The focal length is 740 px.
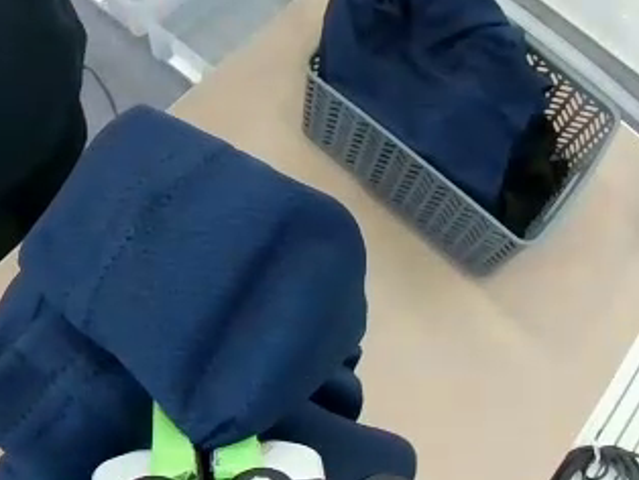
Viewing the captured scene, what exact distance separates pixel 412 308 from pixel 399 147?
0.179 m

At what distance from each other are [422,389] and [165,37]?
1271mm

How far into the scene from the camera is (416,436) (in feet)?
2.421

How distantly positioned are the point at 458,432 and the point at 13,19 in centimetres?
64.3

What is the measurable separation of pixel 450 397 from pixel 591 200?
0.312 m

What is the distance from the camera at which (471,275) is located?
2.665 feet

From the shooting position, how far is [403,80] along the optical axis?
0.768 metres

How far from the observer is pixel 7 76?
0.766 m

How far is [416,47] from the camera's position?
0.786m

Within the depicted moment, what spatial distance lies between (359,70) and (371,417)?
355mm

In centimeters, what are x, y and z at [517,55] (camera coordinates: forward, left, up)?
(75.9, -21.7, 19.4)

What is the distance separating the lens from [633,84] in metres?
2.015

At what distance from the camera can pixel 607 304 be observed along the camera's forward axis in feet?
2.708

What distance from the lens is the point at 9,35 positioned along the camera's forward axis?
72.1cm

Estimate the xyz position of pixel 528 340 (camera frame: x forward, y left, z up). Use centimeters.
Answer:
(79.5, -23.3, -11.3)

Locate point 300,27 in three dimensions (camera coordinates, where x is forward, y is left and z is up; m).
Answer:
(0.906, 0.021, 0.268)

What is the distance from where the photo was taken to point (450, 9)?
77.4 cm

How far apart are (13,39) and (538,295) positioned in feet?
2.140
